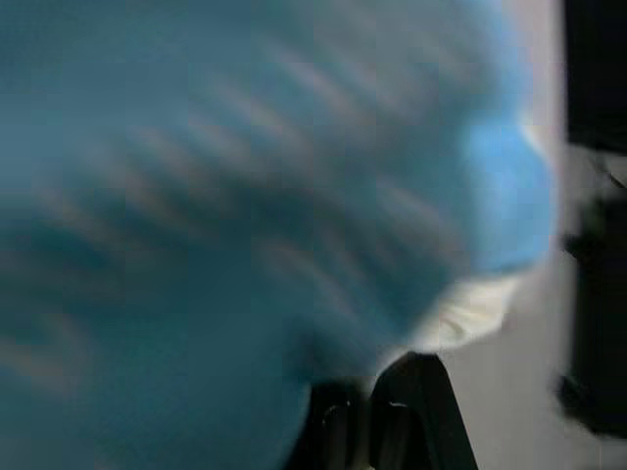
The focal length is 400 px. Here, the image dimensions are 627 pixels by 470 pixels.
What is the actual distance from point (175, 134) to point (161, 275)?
3.2 centimetres

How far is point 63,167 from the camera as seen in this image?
0.251 feet

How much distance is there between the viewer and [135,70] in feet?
0.281

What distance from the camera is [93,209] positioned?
0.078m

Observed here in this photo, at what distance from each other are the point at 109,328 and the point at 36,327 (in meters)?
0.012

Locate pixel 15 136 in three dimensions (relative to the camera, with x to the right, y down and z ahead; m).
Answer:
(-0.056, -0.017, 0.074)

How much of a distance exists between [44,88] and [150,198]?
0.093 feet

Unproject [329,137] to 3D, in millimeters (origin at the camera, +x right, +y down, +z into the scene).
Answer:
(4, -26, 110)

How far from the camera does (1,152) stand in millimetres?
72

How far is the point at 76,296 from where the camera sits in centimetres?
7.3

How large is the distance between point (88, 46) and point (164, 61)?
15 millimetres

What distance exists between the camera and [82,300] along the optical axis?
73mm

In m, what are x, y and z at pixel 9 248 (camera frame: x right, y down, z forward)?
(-0.054, 0.003, 0.070)

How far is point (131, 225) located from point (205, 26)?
51mm

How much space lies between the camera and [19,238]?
0.232ft

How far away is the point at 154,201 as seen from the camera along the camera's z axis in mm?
83

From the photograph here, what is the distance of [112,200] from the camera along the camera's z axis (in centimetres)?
7.9

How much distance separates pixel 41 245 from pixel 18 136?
21 millimetres
